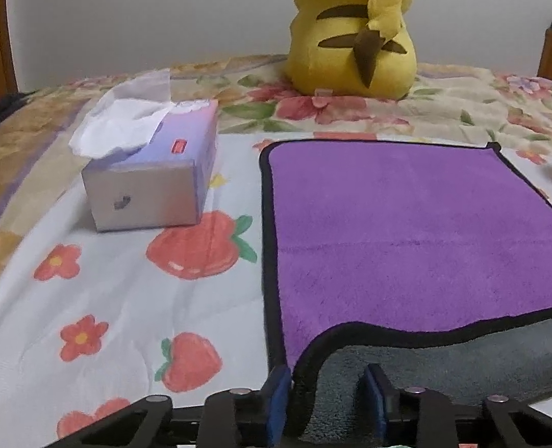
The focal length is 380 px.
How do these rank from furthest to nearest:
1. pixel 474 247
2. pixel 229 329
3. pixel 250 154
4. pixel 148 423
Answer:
1. pixel 250 154
2. pixel 474 247
3. pixel 229 329
4. pixel 148 423

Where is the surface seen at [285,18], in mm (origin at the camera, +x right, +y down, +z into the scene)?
(8, -871, 1434)

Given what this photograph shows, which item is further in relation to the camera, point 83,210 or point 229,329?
point 83,210

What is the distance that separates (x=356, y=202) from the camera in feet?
1.01

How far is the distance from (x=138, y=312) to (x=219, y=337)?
0.06 meters

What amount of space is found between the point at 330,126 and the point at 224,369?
1.375 feet

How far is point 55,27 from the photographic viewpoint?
4.358 ft

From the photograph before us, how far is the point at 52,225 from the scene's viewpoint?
0.29 meters

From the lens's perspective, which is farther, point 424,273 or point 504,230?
point 504,230

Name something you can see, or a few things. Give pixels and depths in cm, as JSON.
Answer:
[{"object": "towel", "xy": [408, 234], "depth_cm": 27.4}]

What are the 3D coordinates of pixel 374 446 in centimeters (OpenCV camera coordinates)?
(4.2, 9.9, 14.5)

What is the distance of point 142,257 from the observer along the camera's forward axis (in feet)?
0.85

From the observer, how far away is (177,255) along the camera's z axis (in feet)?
0.86

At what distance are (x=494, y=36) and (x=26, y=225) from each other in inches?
76.43

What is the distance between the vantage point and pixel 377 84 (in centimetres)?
60.1

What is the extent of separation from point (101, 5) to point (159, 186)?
1566 millimetres

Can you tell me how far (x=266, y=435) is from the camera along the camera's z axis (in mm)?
87

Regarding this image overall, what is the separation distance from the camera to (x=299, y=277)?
23.6 centimetres
